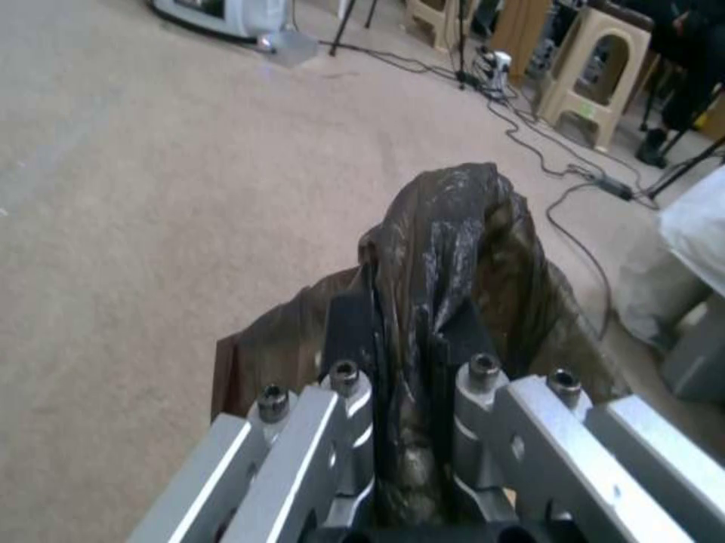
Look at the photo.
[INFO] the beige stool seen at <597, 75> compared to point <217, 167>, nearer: Point <217, 167>.
